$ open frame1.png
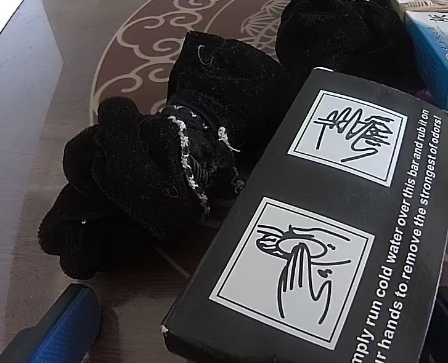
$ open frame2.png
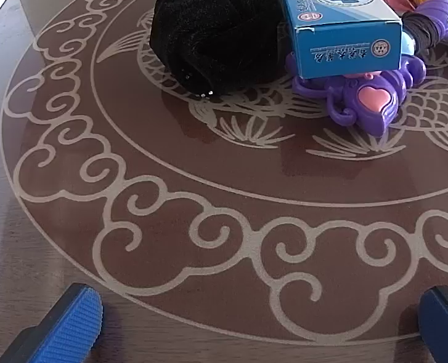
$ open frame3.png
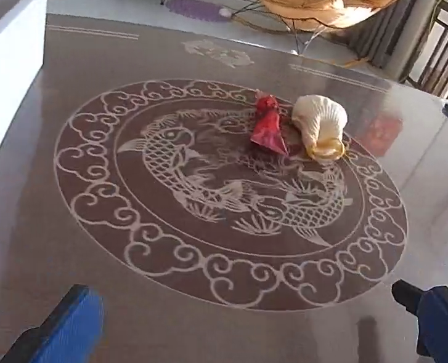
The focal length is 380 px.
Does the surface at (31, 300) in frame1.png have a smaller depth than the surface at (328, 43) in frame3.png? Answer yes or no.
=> Yes
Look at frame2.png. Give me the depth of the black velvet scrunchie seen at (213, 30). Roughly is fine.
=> Approx. 0.16 m
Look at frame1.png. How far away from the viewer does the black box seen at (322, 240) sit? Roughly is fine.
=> Approx. 0.09 m
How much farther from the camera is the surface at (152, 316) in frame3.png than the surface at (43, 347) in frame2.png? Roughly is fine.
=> 0.15 m
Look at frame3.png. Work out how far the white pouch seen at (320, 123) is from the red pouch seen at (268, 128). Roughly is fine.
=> Approx. 0.07 m
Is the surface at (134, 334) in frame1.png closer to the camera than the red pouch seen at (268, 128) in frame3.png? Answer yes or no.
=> Yes
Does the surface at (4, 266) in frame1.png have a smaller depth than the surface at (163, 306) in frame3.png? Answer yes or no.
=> Yes
